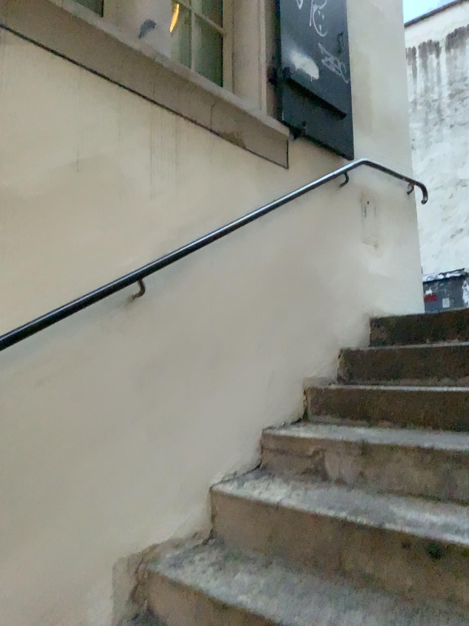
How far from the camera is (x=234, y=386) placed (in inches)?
80.2

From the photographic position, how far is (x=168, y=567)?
5.27ft

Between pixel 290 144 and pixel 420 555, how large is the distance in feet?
6.11

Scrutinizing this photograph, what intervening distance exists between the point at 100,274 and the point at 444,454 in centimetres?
121

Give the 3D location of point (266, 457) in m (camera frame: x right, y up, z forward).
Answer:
(0.13, -0.60, 2.05)

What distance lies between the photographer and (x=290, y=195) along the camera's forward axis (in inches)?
96.7

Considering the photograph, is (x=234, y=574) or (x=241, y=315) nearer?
(x=234, y=574)

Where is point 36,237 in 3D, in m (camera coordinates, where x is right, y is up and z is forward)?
(-0.56, 0.20, 1.48)

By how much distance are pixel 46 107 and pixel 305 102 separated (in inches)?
56.4

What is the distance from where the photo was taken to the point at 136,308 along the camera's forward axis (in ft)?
5.69

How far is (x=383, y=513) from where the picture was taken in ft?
4.71

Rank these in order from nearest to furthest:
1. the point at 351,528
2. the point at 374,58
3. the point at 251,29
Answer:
the point at 351,528
the point at 251,29
the point at 374,58

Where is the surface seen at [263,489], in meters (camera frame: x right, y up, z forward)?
(0.10, -0.60, 1.71)

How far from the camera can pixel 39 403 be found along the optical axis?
1.44 metres

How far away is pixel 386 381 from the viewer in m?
2.21

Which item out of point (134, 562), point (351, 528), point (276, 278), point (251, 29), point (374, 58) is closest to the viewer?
point (351, 528)

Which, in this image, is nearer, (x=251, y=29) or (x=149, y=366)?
(x=149, y=366)

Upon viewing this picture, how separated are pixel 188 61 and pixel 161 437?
170 centimetres

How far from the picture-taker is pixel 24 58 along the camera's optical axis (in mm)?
1515

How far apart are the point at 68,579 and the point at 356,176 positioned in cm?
241

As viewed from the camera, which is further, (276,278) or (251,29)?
(251,29)

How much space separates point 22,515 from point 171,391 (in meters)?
0.61

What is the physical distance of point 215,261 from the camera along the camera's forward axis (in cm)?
205
